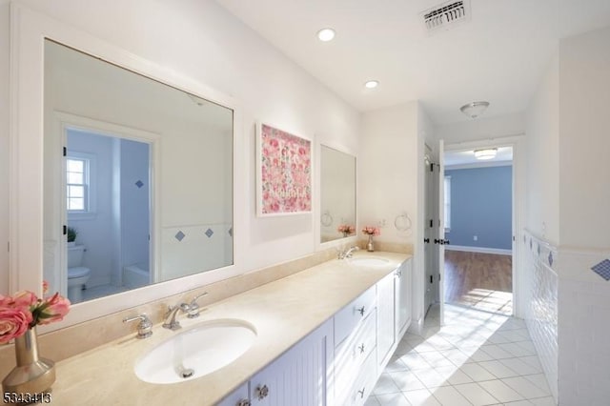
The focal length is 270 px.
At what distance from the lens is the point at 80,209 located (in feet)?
3.12

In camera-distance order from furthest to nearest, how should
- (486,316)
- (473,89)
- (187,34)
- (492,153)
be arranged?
(492,153)
(486,316)
(473,89)
(187,34)

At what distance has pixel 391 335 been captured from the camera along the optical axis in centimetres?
215

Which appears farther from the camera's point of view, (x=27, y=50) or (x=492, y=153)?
(x=492, y=153)

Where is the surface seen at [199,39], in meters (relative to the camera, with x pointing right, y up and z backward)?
(-0.51, 0.80, -1.31)

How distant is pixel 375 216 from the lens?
115 inches

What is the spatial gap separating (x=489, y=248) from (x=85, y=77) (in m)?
8.18

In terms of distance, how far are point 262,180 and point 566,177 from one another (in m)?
1.90

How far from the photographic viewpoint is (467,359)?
2.25 meters

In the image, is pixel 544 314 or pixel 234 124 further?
pixel 544 314

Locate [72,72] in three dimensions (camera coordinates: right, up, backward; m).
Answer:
(-0.81, 0.45, -0.93)

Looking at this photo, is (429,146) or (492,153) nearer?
(429,146)

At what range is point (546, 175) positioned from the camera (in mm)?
2018

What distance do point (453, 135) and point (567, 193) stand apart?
1.97 m

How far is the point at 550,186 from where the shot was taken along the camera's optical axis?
191 cm

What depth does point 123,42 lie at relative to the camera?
104 cm

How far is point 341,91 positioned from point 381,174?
3.13 ft

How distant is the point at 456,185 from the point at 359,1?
274 inches

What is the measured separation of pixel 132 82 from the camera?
3.58 feet

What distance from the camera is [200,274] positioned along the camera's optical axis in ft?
4.32

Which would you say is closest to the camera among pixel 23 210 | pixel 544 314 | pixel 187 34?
pixel 23 210

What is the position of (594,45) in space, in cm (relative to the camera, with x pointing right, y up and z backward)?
(175, 95, -162)

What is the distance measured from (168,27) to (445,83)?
2.15 meters
